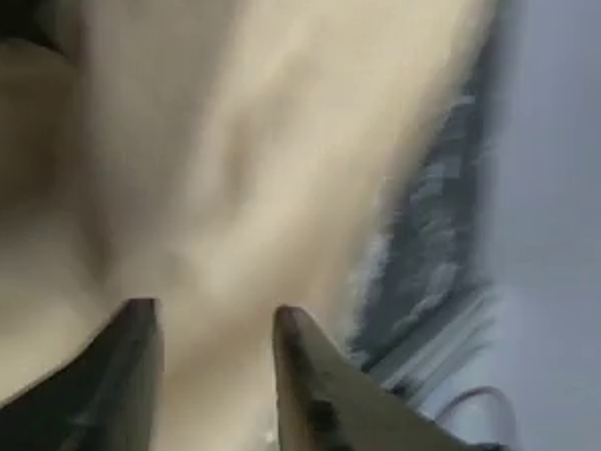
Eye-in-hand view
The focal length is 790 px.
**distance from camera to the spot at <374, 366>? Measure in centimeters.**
Looks like 70.7 centimeters.

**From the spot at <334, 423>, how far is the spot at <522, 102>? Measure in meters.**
I get 0.762 meters.

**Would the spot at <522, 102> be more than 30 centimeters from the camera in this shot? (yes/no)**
Yes.

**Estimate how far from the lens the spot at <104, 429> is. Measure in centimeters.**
The camera is 8.3 centimeters from the spot at <104, 429>.

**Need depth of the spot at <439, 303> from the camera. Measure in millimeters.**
Estimated at 827 millimeters.

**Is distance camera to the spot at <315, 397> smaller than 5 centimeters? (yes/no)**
No.

